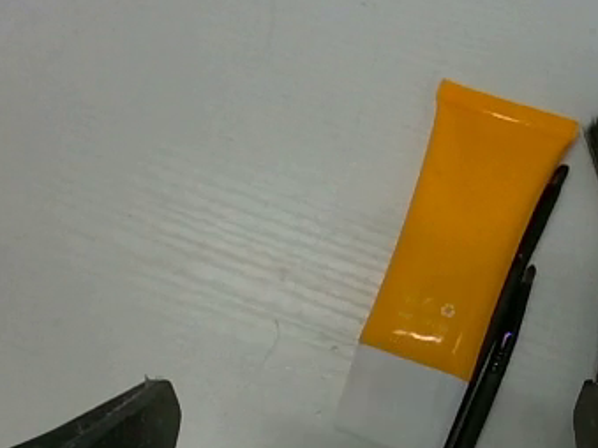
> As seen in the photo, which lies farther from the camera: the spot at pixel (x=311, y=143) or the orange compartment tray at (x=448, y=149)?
orange compartment tray not visible
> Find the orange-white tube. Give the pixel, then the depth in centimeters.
(x=450, y=277), 20 cm
